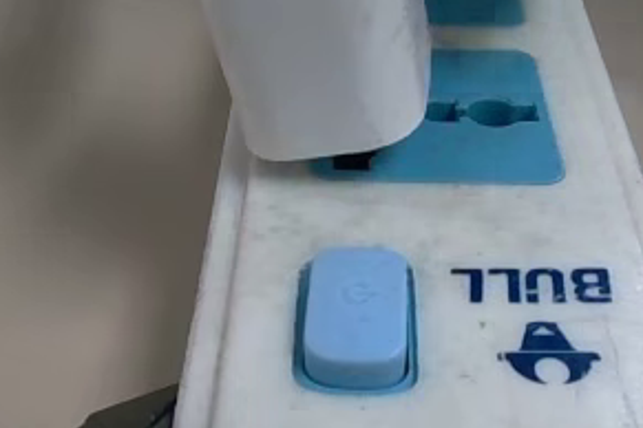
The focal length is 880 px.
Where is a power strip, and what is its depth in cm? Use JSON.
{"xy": [449, 393], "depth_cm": 8.9}
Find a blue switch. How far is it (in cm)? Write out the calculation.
Pixel: (356, 301)
Opposite edges: (299, 319), (412, 319)
Size in the image = 412 - 299 = 113 px
Real size: about 1.2 cm
Distance from the camera = focal length * real size / size in the image = 880 * 1.2 / 113 = 9.3 cm
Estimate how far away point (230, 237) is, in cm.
10.5
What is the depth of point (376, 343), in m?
0.089
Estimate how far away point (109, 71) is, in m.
0.180
